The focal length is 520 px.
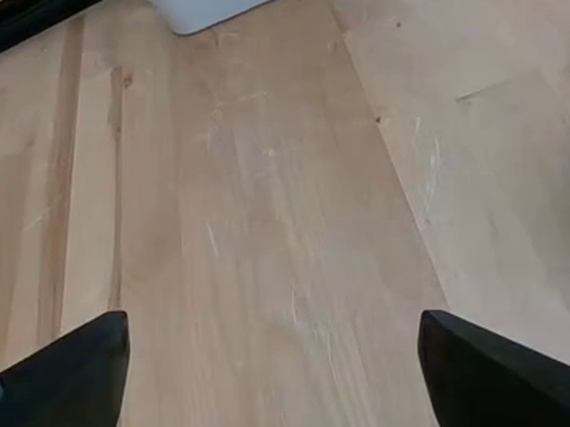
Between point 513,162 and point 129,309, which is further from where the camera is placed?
point 129,309

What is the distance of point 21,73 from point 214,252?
35.9cm

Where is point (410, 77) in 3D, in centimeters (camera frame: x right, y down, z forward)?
(7.9, -8.7, 35.0)

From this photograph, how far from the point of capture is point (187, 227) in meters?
0.343

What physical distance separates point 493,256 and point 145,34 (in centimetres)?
37.2

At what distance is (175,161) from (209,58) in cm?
10.6

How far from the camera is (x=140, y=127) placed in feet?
1.359

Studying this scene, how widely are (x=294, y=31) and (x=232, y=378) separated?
27.1 cm

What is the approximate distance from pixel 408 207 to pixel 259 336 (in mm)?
109

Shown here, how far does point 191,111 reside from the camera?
1.324 ft

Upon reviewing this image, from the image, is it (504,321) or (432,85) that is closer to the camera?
(504,321)

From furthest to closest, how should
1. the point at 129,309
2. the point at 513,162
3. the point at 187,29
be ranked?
1. the point at 187,29
2. the point at 129,309
3. the point at 513,162

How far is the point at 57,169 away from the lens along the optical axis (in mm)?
422

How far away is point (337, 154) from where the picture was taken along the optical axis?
1.098ft

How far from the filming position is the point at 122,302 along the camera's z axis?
32.5cm

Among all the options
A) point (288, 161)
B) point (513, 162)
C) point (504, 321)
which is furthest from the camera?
point (288, 161)

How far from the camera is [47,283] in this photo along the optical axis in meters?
0.355

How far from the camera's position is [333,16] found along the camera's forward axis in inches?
16.10

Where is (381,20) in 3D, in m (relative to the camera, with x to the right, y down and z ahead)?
(0.067, -0.137, 0.388)

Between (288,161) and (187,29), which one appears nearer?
(288,161)

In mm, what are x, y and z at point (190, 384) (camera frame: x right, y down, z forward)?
(-53, 95, 280)

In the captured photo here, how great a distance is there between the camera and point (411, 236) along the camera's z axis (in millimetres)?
288

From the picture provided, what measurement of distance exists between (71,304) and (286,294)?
15.4cm
